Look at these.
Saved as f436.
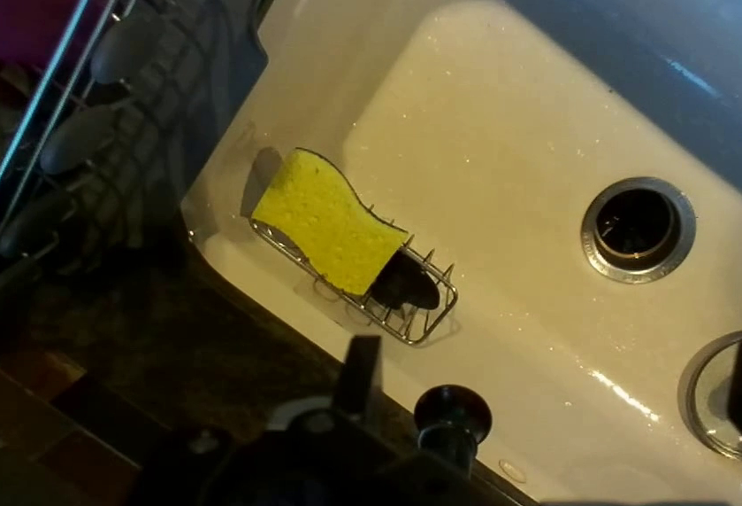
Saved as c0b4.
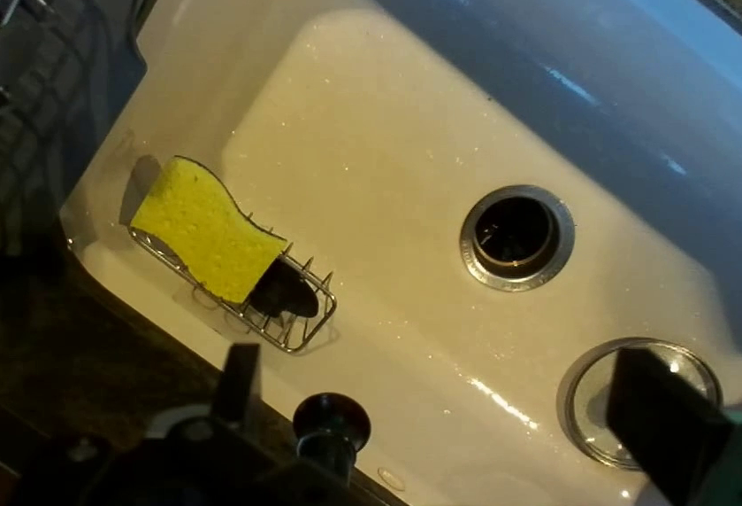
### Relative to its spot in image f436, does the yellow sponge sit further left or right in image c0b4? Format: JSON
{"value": "left"}

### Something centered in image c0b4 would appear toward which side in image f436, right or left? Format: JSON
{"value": "right"}

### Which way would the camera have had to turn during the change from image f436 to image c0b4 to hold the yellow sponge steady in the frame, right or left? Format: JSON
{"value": "left"}

